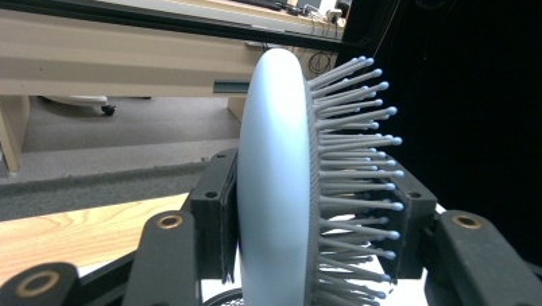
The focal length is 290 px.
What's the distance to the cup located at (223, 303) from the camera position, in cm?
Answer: 15.7 centimeters
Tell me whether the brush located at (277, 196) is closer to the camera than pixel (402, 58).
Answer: yes
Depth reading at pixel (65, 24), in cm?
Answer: 98.0 centimeters
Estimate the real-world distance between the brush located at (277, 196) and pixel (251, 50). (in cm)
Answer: 136.3 centimeters
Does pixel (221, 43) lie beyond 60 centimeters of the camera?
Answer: yes
